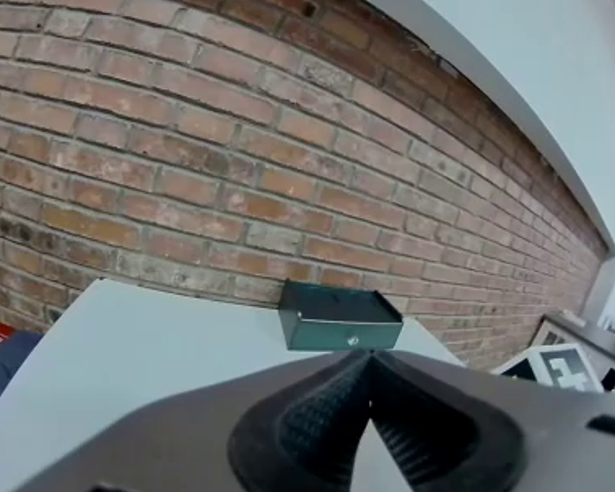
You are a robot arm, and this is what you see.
relative depth the surface at (510,259) wrt the surface at (218,144)	32.4 centimetres
distance from camera to the surface at (378,180)	53.3 centimetres
camera depth of the surface at (414,289)	66.9 centimetres
